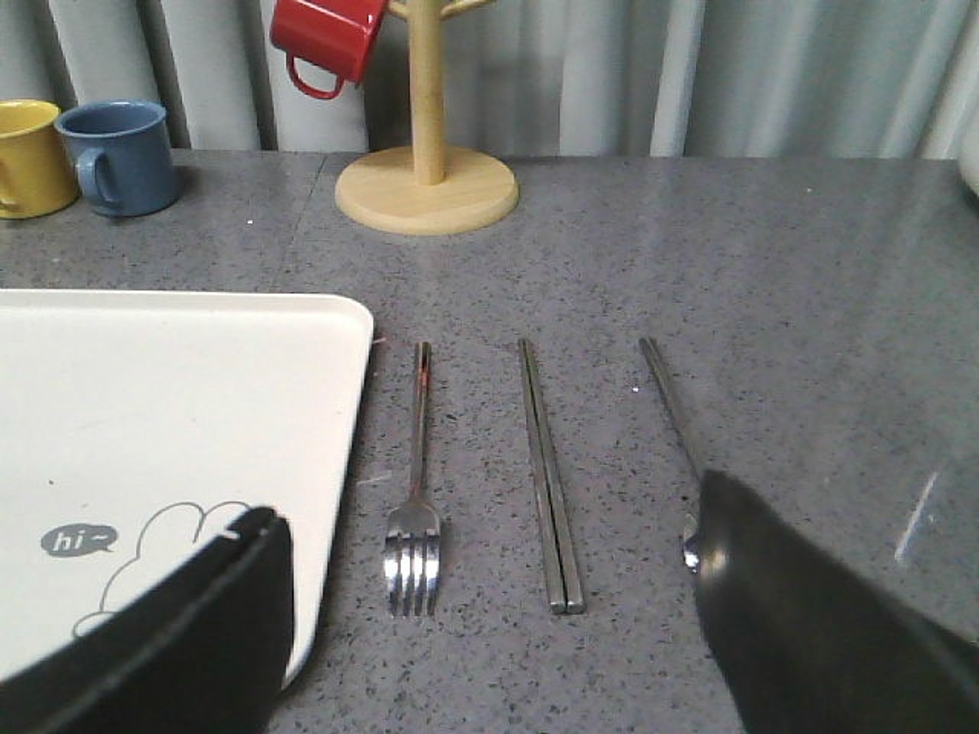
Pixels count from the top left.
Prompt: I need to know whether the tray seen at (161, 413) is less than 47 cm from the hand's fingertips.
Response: yes

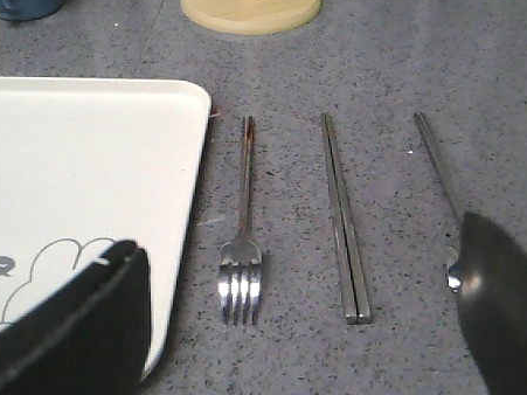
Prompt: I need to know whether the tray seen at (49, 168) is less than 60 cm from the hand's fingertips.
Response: yes

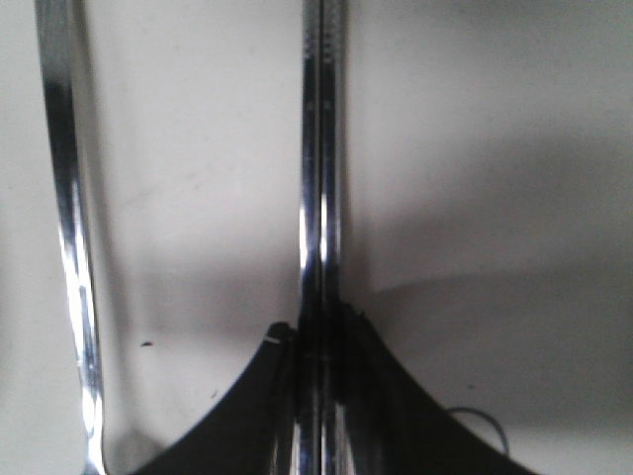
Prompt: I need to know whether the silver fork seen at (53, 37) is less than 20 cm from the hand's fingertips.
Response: yes

